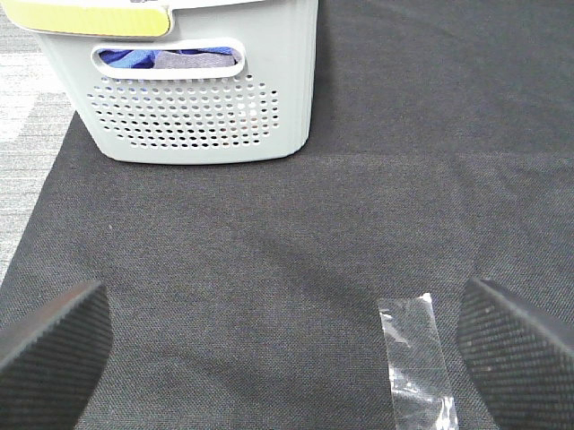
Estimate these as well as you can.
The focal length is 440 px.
The camera is separated from the blue fabric near (121, 56) by 14.5 in.
Measured from the camera, the towel near (194, 60) is 15.0 in away.
Measured from the camera, the point at (192, 30) is 13.1 in away.
Checking the point at (204, 392) against the point at (337, 266), the farther from the camera turns out to be the point at (337, 266).
The range from the camera to the point at (394, 70) is 22.0 in.
The distance between the lens and the point at (501, 309) is 4.0 in.
In this image, the depth of the point at (369, 277) is roughly 15.3 in.
From the viewpoint of this photo, the point at (406, 212) is 16.9 in away.
